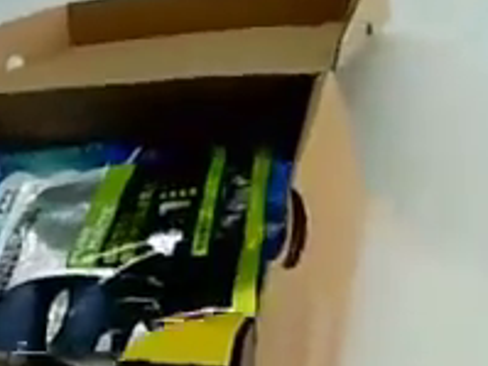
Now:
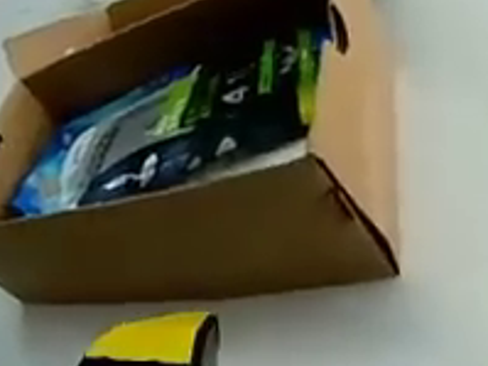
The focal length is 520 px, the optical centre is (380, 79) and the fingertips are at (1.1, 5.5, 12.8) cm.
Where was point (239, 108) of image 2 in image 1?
[165, 268]
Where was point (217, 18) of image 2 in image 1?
[167, 100]
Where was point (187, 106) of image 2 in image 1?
[113, 224]
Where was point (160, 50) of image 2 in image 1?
[104, 112]
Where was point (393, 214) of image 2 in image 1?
out of view
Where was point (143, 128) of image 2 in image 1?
[65, 232]
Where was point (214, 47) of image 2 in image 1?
[159, 136]
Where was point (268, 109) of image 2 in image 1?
[196, 284]
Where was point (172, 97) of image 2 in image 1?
[103, 192]
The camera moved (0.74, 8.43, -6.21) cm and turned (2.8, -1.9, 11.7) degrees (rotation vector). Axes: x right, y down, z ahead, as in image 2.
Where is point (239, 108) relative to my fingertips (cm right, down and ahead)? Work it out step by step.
Match in image 1: (165, 268)
Lens distortion: too large to triangulate
Depth by eye ~ 24.4 cm
Right of the camera ~ -6.8 cm
Down from the camera ~ 1.4 cm
Offset = (right, down, depth) - fingertips = (-6.8, 1.4, 24.4) - (1.1, 5.5, 12.8) = (-7.9, -4.1, 11.6) cm
Between the fingers? no
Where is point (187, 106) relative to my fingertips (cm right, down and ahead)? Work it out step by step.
Match in image 1: (113, 224)
Lens distortion: too large to triangulate
Depth by eye ~ 27.0 cm
Right of the camera ~ -10.5 cm
Down from the camera ~ 1.5 cm
Offset = (right, down, depth) - fingertips = (-10.5, 1.5, 27.0) - (1.1, 5.5, 12.8) = (-11.6, -4.0, 14.2) cm
Between the fingers? no
